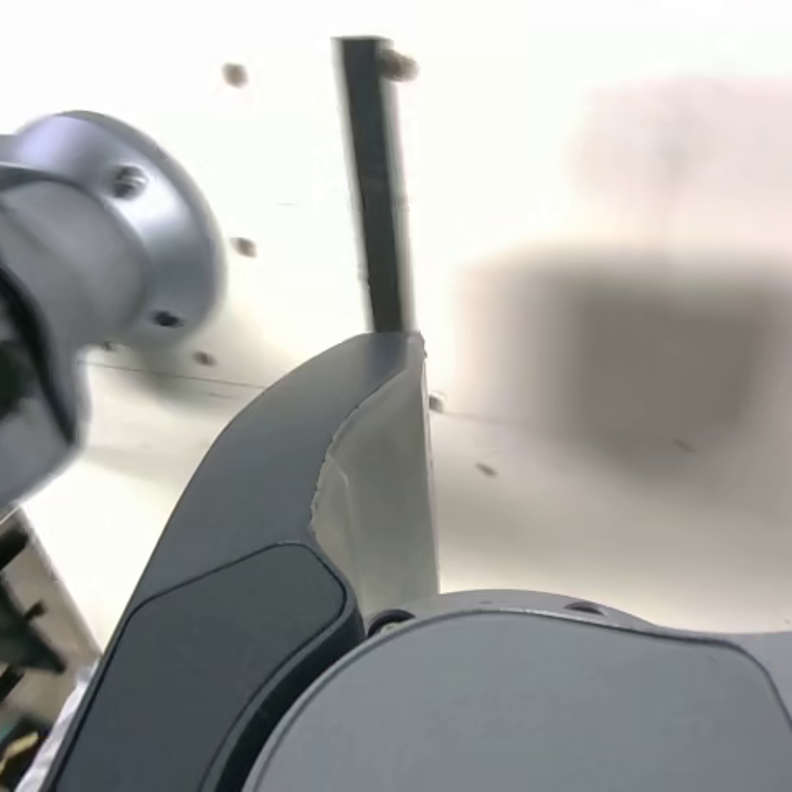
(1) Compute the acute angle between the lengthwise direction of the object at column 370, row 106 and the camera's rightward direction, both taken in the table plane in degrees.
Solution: 85
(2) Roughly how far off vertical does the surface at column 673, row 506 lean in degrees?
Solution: 90
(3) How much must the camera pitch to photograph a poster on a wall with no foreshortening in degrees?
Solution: 50
